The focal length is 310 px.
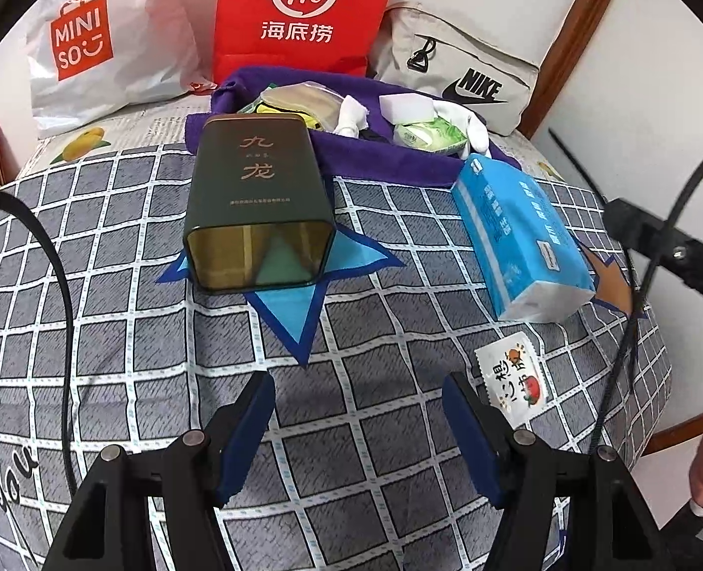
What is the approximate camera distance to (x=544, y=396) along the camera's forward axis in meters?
0.193

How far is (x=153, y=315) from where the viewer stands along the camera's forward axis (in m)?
0.156

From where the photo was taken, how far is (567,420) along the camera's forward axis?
18.8 cm

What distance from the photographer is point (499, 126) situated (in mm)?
478

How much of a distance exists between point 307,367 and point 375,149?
0.192 meters

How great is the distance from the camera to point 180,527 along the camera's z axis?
4.0cm

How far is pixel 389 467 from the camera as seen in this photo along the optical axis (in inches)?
5.69

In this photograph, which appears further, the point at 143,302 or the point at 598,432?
the point at 598,432

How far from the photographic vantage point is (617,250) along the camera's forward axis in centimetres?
39.0

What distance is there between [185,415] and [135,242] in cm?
13.0

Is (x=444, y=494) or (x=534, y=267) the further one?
(x=534, y=267)

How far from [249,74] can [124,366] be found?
0.376 meters

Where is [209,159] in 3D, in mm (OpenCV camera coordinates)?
(-85, -76, 159)

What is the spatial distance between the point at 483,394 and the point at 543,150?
763 mm

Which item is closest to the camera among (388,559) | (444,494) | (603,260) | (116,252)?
(388,559)

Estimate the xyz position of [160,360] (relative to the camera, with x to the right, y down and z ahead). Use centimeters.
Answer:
(-10.6, 4.0, 14.3)

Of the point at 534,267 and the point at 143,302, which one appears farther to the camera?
the point at 534,267

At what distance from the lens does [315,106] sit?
28.4cm

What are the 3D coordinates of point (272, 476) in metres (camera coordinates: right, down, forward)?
(-0.040, 0.095, 0.128)

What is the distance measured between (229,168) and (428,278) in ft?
0.528

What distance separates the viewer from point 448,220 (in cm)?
28.1

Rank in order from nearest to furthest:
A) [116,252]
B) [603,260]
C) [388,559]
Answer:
[388,559], [116,252], [603,260]

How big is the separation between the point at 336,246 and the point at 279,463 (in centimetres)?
15.2
